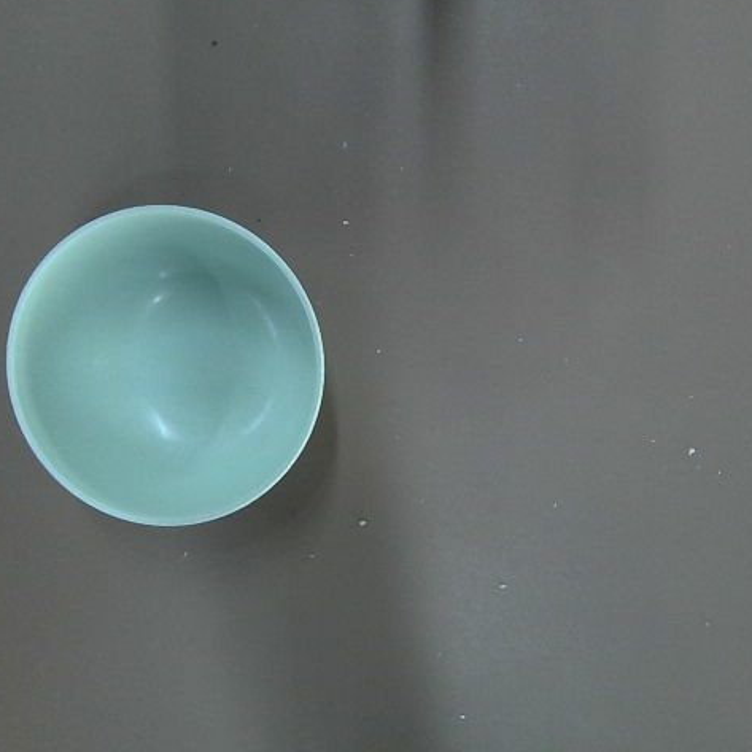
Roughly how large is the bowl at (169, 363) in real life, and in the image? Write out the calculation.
Actual size ~ 13.5 cm
Edges: (165, 205), (165, 525)
Size in the image = 525 - 205 = 320 px
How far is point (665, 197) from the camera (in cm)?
35.2
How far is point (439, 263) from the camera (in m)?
0.36
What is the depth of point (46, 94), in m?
0.36
